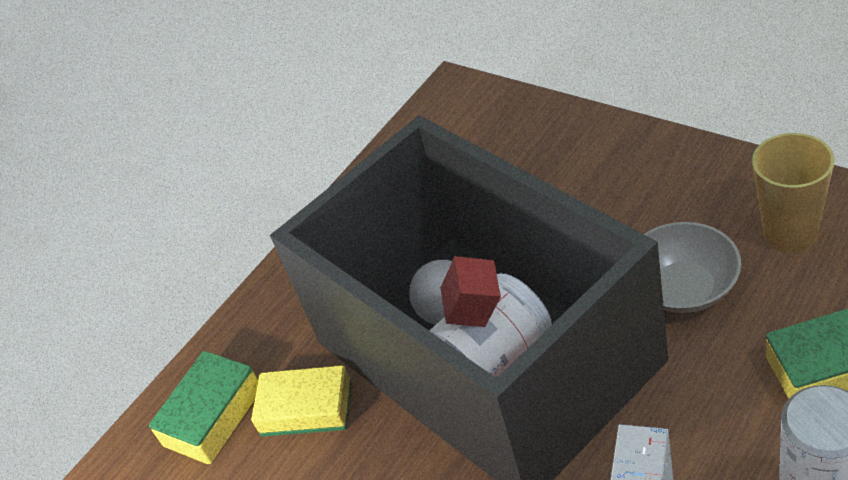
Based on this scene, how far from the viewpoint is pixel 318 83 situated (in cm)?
261.6

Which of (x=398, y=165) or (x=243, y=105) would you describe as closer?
(x=398, y=165)

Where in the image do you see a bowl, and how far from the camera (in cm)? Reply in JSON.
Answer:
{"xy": [695, 265], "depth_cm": 113.4}

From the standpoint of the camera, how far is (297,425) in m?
1.090

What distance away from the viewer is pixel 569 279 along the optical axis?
1083 mm

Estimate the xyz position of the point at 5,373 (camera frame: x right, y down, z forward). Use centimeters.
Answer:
(-82.3, 26.3, 219.6)

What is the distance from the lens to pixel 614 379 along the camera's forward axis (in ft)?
3.296

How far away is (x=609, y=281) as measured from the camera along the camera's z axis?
36.57 inches

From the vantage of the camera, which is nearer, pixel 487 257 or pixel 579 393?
pixel 579 393

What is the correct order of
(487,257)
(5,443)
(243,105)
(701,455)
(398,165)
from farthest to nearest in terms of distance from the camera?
(243,105), (5,443), (487,257), (398,165), (701,455)

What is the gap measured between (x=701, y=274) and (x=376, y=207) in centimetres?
33.4

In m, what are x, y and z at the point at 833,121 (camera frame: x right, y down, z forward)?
(0.800, -0.231, 2.180)

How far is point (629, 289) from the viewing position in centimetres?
94.9

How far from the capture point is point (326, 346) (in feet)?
3.811

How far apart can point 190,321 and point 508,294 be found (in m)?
1.257

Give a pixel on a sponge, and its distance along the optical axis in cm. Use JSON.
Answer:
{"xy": [302, 401], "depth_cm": 109.0}

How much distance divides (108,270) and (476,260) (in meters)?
1.489

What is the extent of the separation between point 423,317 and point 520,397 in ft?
0.804

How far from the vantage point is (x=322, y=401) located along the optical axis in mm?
1085
